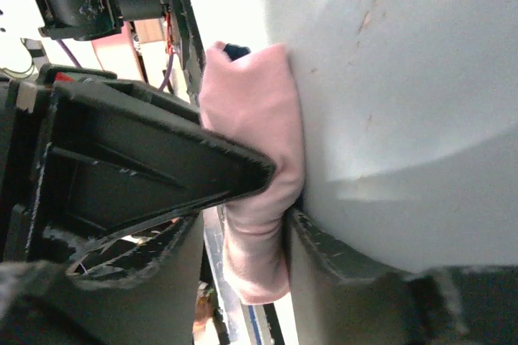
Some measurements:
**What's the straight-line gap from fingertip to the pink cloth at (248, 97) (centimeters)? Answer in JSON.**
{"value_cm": 5.6}

